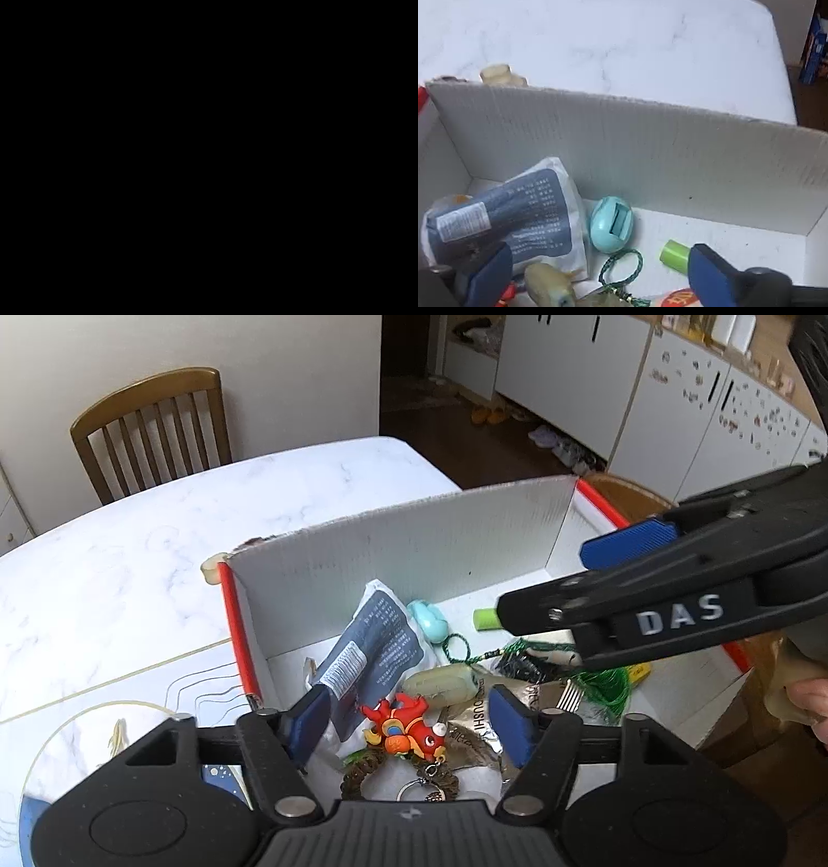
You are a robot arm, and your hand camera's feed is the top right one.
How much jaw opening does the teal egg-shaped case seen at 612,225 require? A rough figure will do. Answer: In reality, the teal egg-shaped case seen at 612,225 is 3 cm wide.
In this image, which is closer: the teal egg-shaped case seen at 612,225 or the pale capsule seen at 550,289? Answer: Of the teal egg-shaped case seen at 612,225 and the pale capsule seen at 550,289, the lower depth value goes to the pale capsule.
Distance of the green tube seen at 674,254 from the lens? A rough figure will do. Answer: The green tube seen at 674,254 sits 27 cm from the camera.
